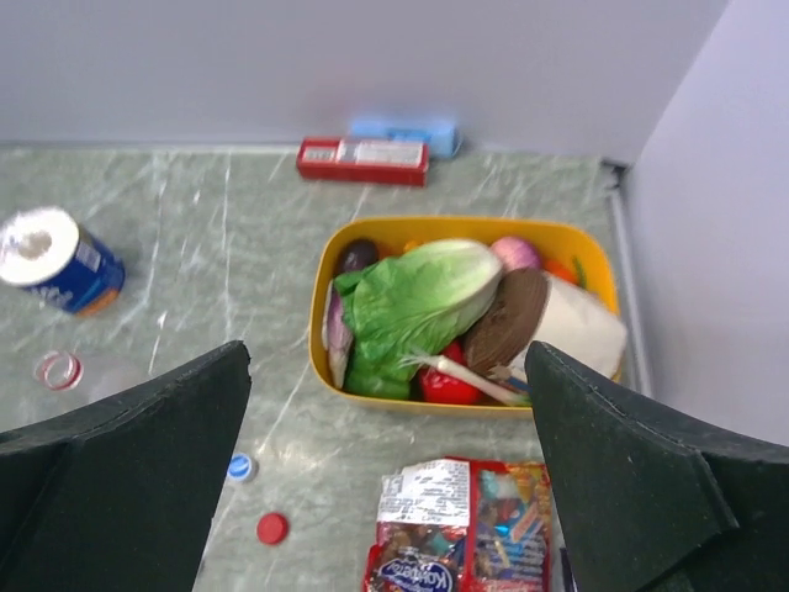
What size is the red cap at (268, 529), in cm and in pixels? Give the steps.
Actual span ≈ 3.4 cm
Edges: (257, 529), (287, 529)
Apparent span = 287 - 257 = 30 px
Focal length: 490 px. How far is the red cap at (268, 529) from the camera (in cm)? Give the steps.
Distance = focal length * actual span / apparent span = 490 * 3.4 / 30 = 55.5 cm
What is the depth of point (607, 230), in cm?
66.5
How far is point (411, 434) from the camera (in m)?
0.563
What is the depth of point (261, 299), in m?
0.646
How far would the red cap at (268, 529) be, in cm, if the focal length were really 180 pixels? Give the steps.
Distance = focal length * actual span / apparent span = 180 * 3.4 / 30 = 20.4 cm
